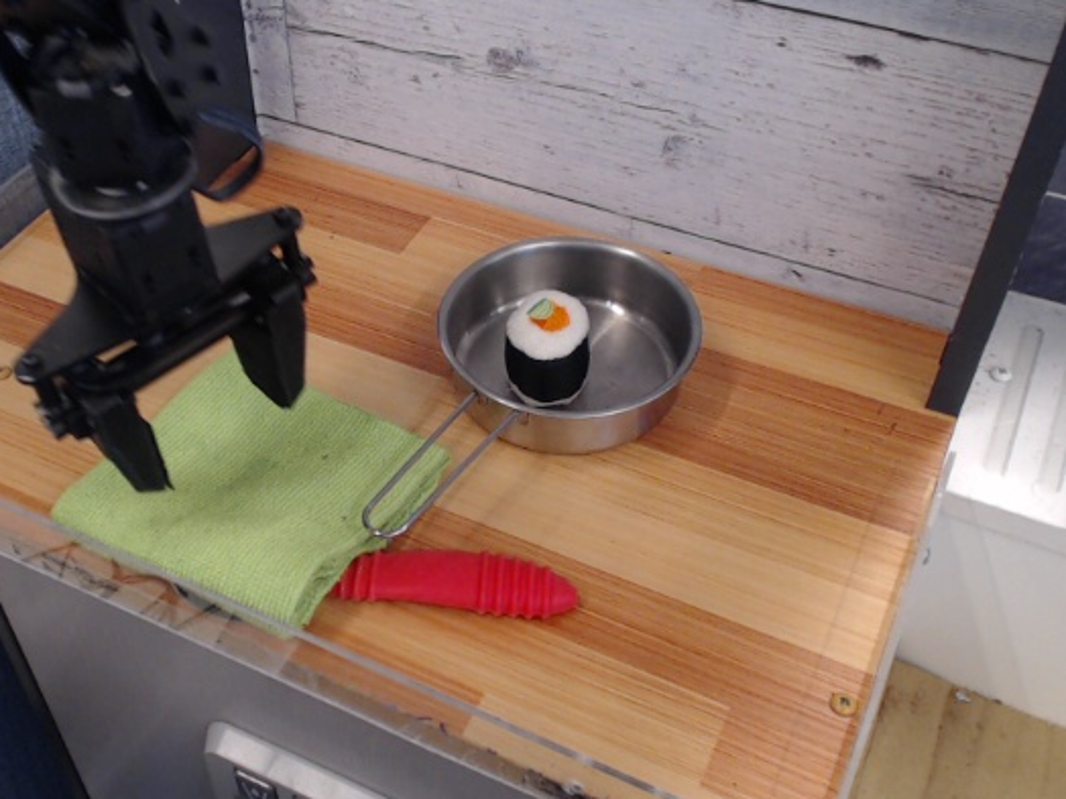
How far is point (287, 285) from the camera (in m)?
0.401
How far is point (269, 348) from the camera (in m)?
0.416
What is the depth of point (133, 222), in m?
0.339
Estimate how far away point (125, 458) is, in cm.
39.0
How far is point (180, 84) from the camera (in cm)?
32.9
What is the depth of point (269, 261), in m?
0.403
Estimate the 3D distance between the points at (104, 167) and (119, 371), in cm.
7.4
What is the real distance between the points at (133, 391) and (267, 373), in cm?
6.0
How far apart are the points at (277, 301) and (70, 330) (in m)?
0.066
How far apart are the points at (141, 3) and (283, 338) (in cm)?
13.4
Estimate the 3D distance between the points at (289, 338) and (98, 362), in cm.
6.3
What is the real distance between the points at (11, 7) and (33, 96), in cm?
4.5
